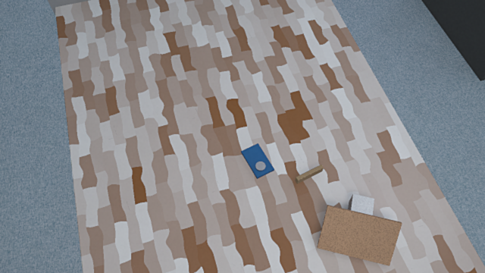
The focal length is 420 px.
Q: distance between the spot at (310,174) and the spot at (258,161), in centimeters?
13
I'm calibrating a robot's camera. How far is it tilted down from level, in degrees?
60
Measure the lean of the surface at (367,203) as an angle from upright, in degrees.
90
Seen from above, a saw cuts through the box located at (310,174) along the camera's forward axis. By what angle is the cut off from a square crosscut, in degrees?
28
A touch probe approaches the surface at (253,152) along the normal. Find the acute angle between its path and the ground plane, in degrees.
90
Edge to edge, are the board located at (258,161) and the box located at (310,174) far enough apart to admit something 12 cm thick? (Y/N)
N
